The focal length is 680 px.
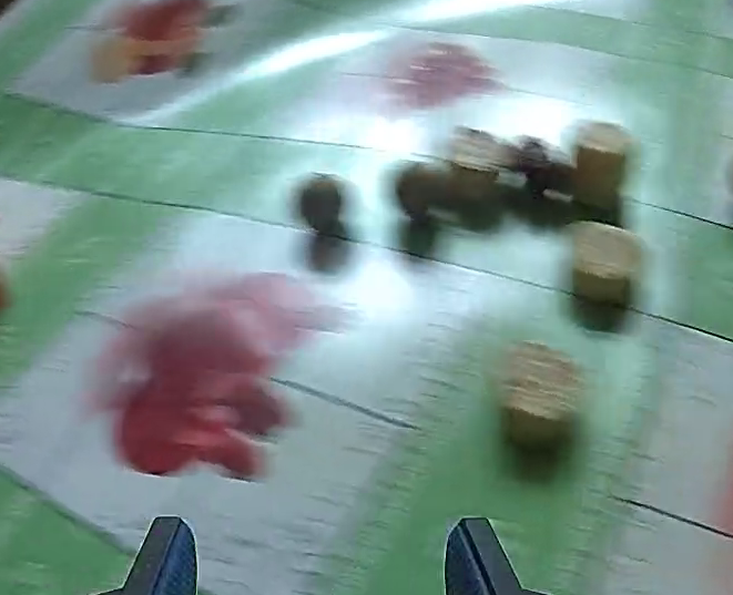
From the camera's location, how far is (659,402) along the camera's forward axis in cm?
18.6

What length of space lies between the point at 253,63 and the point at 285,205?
0.15 meters

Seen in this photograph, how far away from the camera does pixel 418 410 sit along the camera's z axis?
196 mm

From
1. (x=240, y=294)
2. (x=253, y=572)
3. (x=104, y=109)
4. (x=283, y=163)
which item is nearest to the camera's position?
(x=253, y=572)

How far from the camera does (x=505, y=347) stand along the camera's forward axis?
20.9 cm

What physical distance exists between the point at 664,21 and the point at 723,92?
9.6cm

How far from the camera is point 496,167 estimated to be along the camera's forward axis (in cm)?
24.9

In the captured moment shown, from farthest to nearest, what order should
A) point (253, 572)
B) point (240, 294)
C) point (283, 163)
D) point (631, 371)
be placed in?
1. point (283, 163)
2. point (240, 294)
3. point (631, 371)
4. point (253, 572)

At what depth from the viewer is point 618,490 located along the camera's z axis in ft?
0.55

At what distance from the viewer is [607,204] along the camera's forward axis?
246 mm

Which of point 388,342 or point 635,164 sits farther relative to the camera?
point 635,164

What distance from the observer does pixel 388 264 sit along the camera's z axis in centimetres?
24.2

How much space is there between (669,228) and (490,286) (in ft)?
0.25

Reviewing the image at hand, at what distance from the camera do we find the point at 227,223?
0.28 metres

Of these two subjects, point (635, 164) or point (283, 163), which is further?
point (283, 163)

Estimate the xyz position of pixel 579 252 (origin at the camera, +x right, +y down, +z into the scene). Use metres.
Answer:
(0.070, -0.016, 0.216)

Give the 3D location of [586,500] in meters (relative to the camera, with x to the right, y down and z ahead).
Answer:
(0.058, 0.052, 0.167)

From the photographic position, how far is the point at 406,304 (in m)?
0.23

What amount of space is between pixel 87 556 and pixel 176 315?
3.76 inches

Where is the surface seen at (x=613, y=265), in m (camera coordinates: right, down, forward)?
(0.079, -0.011, 0.209)

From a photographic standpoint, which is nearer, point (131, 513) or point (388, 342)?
point (131, 513)

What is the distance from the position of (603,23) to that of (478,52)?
91 mm

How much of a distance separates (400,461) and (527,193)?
128 millimetres
